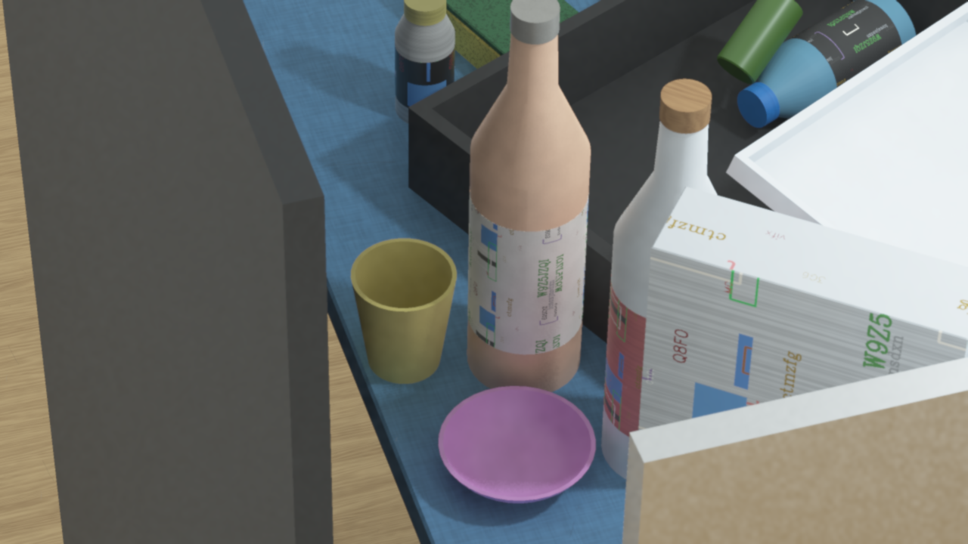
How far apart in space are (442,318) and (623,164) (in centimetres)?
25.4

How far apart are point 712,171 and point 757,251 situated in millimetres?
520

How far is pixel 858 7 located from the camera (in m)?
2.344

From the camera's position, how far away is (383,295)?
7.062 ft

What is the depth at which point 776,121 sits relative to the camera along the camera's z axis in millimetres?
2339

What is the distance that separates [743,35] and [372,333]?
379mm

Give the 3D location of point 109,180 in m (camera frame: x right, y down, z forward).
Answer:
(-0.241, -0.059, 2.071)

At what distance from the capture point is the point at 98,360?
2.340 meters

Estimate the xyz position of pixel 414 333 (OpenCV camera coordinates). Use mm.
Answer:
(-45, 40, 2104)

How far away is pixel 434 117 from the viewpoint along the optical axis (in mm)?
2227

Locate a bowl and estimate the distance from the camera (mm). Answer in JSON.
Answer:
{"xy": [516, 443], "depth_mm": 2102}

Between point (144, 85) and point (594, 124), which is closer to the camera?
point (144, 85)

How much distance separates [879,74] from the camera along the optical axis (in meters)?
2.160

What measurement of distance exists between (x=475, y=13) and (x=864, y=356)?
2.213 ft

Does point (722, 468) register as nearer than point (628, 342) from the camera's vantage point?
Yes

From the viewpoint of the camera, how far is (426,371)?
214.2 cm

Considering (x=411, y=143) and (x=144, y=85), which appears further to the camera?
(x=411, y=143)

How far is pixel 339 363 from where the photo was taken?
3436 millimetres

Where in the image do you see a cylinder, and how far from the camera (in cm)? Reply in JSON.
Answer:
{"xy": [758, 38], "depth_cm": 229.5}
